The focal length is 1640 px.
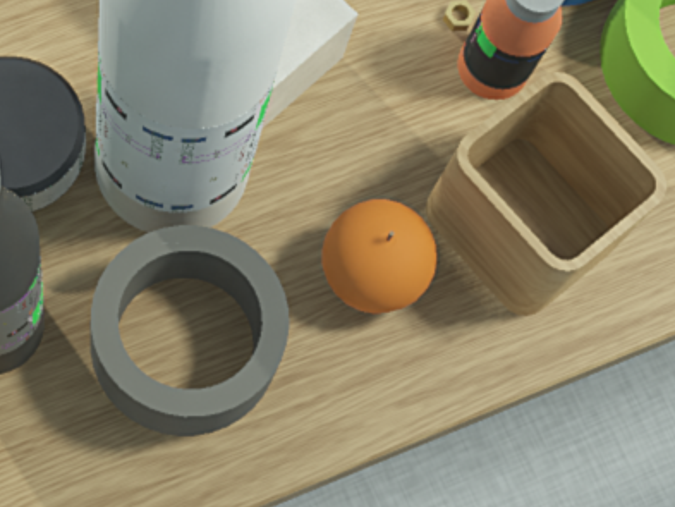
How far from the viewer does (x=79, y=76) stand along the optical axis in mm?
943

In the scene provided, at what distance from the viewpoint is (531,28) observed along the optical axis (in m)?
0.901

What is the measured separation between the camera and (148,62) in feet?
2.357

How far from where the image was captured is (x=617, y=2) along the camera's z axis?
991 millimetres

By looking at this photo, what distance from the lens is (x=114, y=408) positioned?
0.884 m

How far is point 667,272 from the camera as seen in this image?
958mm

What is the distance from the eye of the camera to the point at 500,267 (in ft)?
2.978

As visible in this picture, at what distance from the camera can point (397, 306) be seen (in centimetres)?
89.2

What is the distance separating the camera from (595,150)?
0.916 metres
